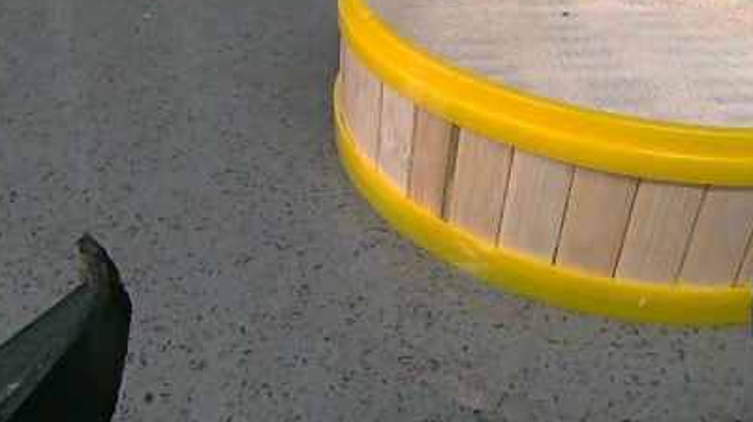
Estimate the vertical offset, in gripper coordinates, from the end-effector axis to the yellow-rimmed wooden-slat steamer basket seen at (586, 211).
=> down: 5.2 centimeters
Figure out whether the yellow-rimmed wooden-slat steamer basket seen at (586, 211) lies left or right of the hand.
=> right
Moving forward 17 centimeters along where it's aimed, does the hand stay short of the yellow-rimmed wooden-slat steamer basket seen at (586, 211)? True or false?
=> false
